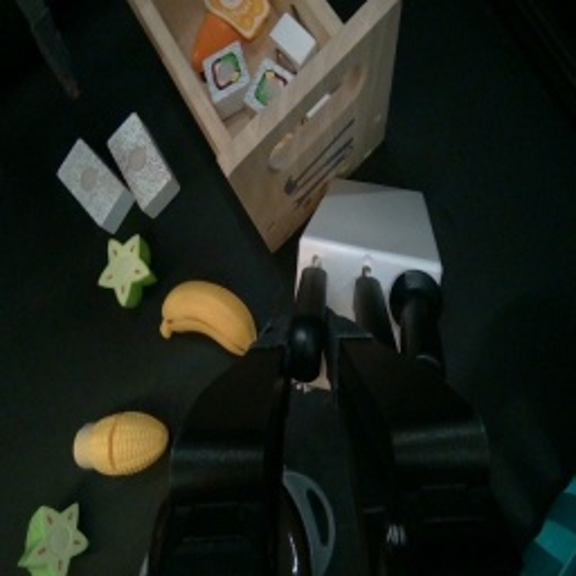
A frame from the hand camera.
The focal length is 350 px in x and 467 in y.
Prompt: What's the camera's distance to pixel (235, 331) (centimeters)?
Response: 28.9 cm

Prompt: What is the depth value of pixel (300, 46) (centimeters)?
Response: 29.1 cm

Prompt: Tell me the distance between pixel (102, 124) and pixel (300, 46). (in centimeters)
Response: 22.3 cm

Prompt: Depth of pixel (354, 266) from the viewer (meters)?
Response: 0.175 m

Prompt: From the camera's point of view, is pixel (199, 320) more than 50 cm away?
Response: Nope

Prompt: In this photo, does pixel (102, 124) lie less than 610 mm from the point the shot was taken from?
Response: Yep

